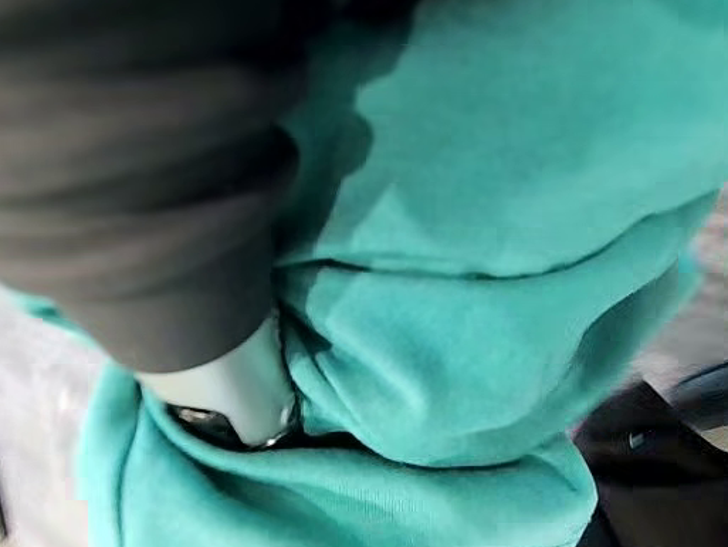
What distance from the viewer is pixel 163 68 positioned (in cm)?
6.5

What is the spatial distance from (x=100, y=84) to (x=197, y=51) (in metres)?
0.015

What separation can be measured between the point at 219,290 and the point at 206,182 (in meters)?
0.025

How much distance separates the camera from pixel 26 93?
2.37 inches

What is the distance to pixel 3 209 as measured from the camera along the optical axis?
2.86 inches

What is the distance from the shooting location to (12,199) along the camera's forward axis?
7.0 centimetres

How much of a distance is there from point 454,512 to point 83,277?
9.2 centimetres

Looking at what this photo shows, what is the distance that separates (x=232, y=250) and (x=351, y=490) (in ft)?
0.188

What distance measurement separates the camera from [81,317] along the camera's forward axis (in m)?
0.092

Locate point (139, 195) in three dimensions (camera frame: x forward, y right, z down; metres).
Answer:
(0.075, -0.039, -0.014)

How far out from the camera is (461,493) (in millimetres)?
94

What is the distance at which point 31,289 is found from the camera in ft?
0.280

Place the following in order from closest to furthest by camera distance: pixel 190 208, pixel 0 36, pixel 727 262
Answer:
1. pixel 0 36
2. pixel 190 208
3. pixel 727 262

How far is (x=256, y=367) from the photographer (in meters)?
0.097

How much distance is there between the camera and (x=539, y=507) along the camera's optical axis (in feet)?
0.317

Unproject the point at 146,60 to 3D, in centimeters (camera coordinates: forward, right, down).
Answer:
(6.3, -3.1, -3.0)

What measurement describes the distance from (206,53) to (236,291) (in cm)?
4.8

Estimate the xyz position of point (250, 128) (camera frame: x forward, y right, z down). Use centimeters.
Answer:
(7.8, -2.0, -2.6)

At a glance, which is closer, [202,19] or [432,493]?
[202,19]

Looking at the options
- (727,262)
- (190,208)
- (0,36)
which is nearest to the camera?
(0,36)

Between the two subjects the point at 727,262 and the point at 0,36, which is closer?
the point at 0,36

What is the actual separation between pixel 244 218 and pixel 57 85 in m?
0.035
